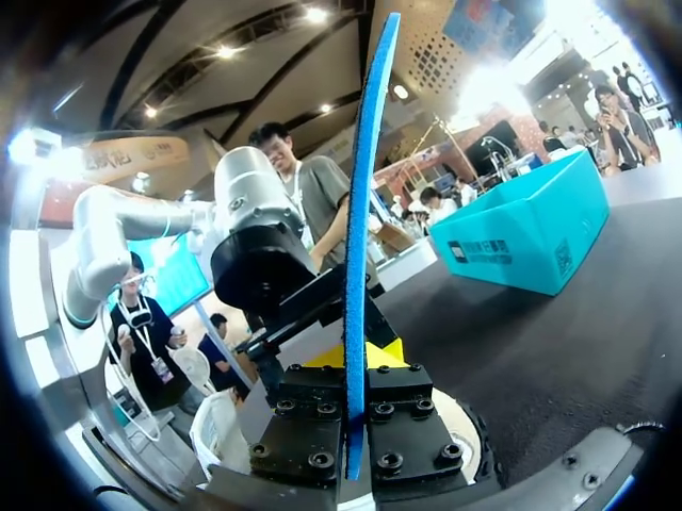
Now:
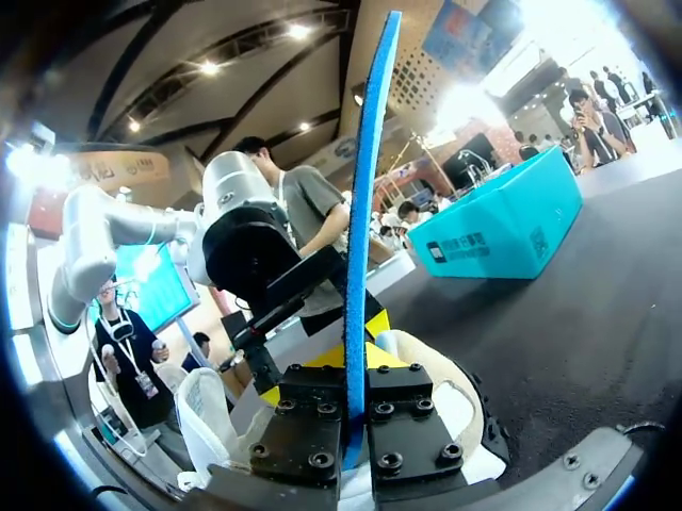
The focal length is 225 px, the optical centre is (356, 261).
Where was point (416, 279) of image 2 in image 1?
[436, 274]
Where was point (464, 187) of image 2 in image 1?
[486, 174]
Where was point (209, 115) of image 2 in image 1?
[227, 98]
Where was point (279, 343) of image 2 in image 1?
hidden
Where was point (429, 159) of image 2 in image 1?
[452, 144]
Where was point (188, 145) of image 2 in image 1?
[206, 128]
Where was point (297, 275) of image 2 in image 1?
[311, 292]
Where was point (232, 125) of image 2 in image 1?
[251, 107]
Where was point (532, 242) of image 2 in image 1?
[556, 257]
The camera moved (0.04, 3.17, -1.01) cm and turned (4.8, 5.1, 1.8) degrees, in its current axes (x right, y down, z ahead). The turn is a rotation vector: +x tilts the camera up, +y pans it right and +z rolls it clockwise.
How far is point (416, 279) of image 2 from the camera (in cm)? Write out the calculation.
In image 1: (436, 274)
Lens distortion: small
Without the rotation = (436, 274) rotated by (-4.8, -5.1, -1.8) degrees = (415, 290)
Disparity in y = 290 − 279 = 11 px
Pixels from centre = 290 − 261 = 29 px
Depth = (focal length × move down − pixels from centre × move ahead) / disparity = (225 × 3.17 − 29 × (-1.01)) / 11 = (713.25 − (-29.29)) / 11 = 742.54 / 11 = 67.5 cm
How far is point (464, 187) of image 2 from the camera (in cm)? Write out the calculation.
In image 1: (486, 174)
Lens distortion: too large to triangulate
Depth ≈ 569.9 cm
